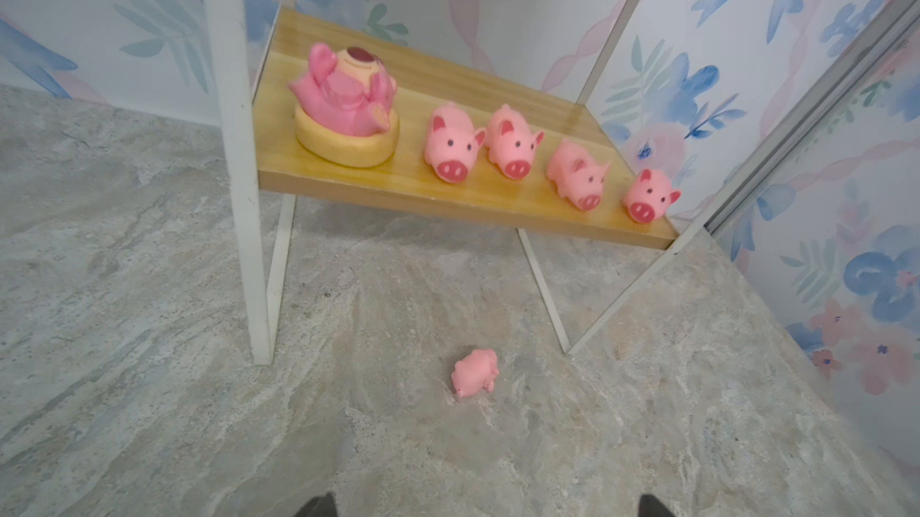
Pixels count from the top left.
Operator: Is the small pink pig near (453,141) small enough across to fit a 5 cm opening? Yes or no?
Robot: Yes
